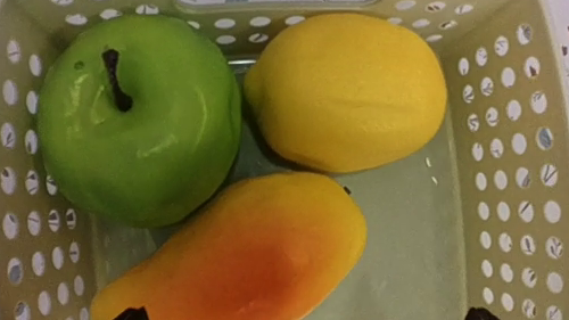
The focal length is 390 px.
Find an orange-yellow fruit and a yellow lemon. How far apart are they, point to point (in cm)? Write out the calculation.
Orange-yellow fruit: pixel (256, 261), depth ≈ 12.8 cm
Yellow lemon: pixel (347, 90), depth ≈ 13.6 cm
Difference in the image plane ≈ 6.7 cm
Depth difference = 13.6 - 12.8 = 0.8 cm
Total distance = √(difference in the image plane² + depth difference²) = √(6.7² + 0.8²) = 6.7 cm
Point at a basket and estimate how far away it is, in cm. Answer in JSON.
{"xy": [492, 238], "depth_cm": 17.0}
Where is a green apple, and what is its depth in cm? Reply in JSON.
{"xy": [140, 105], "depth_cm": 11.4}
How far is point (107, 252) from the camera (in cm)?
16.4
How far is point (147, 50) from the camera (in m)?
0.116
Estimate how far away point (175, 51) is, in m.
0.119
